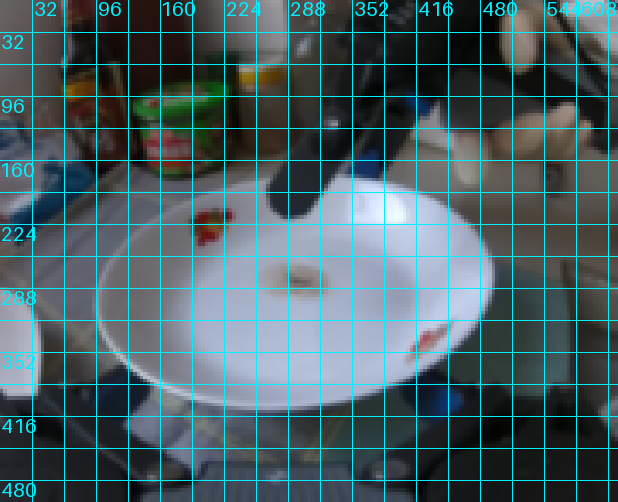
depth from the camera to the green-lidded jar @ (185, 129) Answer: The camera is 345 mm from the green-lidded jar @ (185, 129).
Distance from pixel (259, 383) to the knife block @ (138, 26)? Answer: I get 421 mm.
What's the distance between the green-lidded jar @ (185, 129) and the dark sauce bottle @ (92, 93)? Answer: About 117 mm, straight-line.
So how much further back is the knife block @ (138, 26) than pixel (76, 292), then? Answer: 117 mm.
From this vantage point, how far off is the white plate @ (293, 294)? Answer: Close to 184 mm.
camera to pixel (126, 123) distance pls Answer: Approximately 372 mm.
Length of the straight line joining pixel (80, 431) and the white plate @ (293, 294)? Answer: They're about 127 mm apart.
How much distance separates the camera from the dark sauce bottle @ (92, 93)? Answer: It's 329 mm away.
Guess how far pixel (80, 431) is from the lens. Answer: 66 mm from the camera.
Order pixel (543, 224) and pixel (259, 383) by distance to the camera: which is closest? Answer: Pixel (259, 383) is closer.
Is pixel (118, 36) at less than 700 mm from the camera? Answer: yep
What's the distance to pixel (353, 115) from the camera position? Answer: Close to 129 mm.
